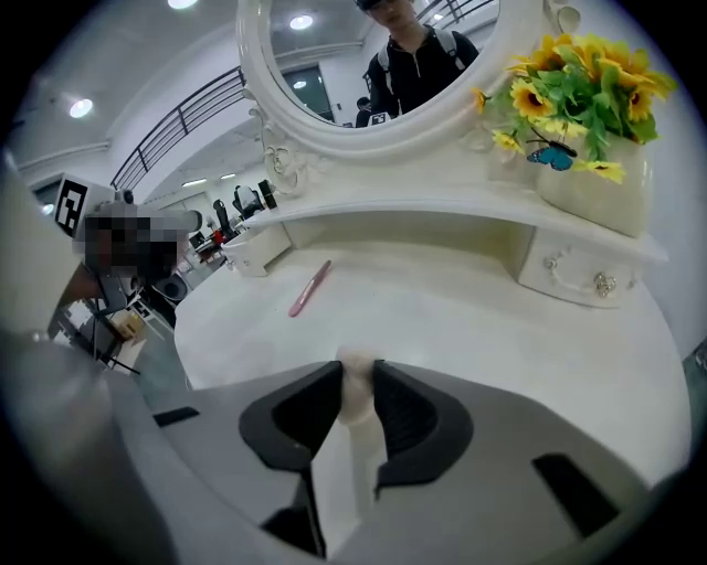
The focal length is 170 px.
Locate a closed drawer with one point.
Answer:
[574, 276]

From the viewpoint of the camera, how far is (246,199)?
2.523 metres

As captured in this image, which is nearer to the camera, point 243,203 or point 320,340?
point 320,340

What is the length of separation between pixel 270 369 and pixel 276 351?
0.83 inches

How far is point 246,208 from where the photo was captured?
2503mm

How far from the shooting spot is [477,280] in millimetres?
175

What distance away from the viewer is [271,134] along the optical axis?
0.289 metres

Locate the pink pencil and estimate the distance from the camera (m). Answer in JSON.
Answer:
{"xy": [312, 288], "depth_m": 0.233}

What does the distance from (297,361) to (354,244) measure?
228mm

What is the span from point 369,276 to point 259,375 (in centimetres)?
18.1

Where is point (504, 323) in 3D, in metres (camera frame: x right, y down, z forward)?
(0.140, 0.041, 0.127)

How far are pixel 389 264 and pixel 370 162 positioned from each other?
180 mm

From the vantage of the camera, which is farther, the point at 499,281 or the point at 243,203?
the point at 243,203

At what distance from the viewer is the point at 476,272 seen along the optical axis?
0.185 metres

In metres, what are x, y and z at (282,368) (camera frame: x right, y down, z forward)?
(-0.076, 0.089, 0.150)

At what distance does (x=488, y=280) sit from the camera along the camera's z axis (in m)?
0.169

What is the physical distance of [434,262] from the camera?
0.722ft

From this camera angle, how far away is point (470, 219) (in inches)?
8.38

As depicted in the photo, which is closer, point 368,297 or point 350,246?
point 368,297
